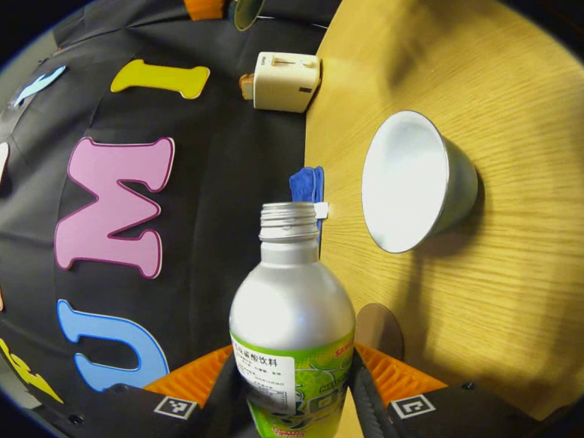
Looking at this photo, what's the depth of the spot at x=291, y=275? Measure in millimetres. 101
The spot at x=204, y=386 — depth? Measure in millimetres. 77
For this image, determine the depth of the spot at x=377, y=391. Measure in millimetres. 72
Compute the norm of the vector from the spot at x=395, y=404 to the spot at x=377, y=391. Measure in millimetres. 19
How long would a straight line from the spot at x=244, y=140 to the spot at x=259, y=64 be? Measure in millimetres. 223
